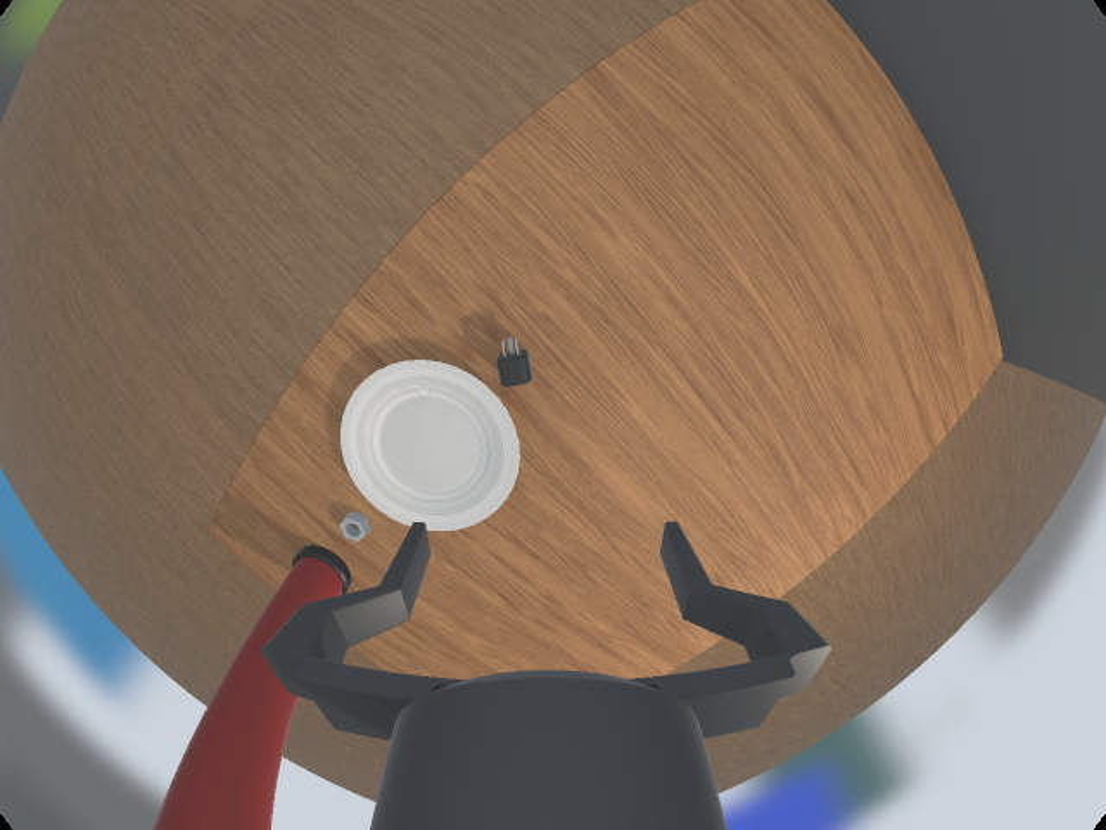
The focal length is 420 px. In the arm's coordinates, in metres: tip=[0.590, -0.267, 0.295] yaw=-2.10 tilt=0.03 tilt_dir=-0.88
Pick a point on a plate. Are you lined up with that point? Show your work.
Plate: at (429, 445)
Where the gripper would land: (541, 347)
Offset right in the picture: about -0.125 m
Offset up in the picture: about -0.105 m
Picture right, in the arm's axes = (cos(yaw), sin(yaw)) = (cos(-2.10), sin(-2.10)) = (-0.505, -0.863)
Picture up, in the arm's axes = (-sin(yaw), cos(yaw)) = (0.863, -0.505)
Move = offset right * picture right + offset up * picture up = -0.125 * (-0.505, -0.863) + (-0.105) * (0.863, -0.505) = (-0.027, 0.161) m
Goal = tip + move = (0.590, -0.267) + (-0.027, 0.161) = (0.563, -0.106) m
Length of the move = sqrt((-0.027)^2 + 0.161^2) = 0.163 m
Lined up (within 0.02 m)? 0.163 >= 0.02, so no
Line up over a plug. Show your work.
Plug: at (514, 365)
Where the gripper would land: (541, 347)
Offset right in the picture: about -0.026 m
Offset up in the picture: about -0.011 m
Picture right, in the arm's axes = (cos(yaw), sin(yaw)) = (cos(-2.10), sin(-2.10)) = (-0.505, -0.863)
Picture up, in the arm's axes = (-sin(yaw), cos(yaw)) = (0.863, -0.505)
Move = offset right * picture right + offset up * picture up = -0.026 * (-0.505, -0.863) + (-0.011) * (0.863, -0.505) = (0.004, 0.028) m
Goal = tip + move = (0.590, -0.267) + (0.004, 0.028) = (0.594, -0.239) m
Length of the move = sqrt(0.004^2 + 0.028^2) = 0.028 m
Already lined up (within 0.02 m)? 0.028 >= 0.02, so no
